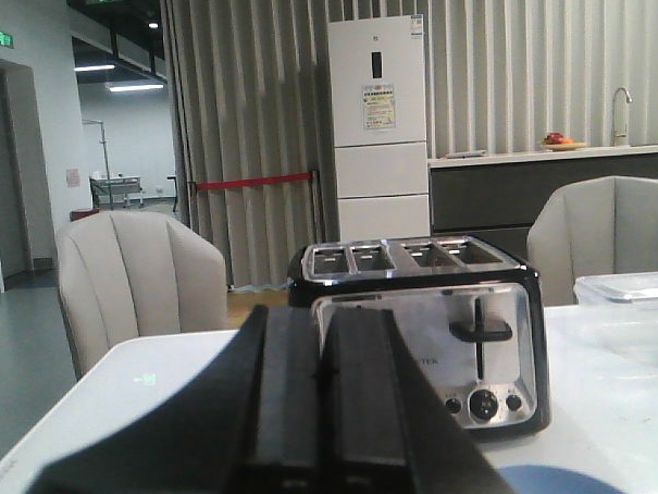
In terms of distance to the camera, which is greater: pixel x=265, y=342 or pixel x=354, y=100? Format: JSON
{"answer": "pixel x=354, y=100"}
Which of pixel x=409, y=367 or pixel x=200, y=297 is the shorter distance from the camera? Format: JSON
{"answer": "pixel x=409, y=367"}
Estimate the real-world distance between pixel x=265, y=342 and pixel x=354, y=100. Give it in cm. Format: JSON
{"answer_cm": 338.1}
Pixel x=145, y=239 — depth (cm)? Format: JSON
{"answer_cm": 160.3}
Which is more close to camera, pixel x=587, y=468 or pixel x=649, y=387? Format: JSON
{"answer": "pixel x=587, y=468"}
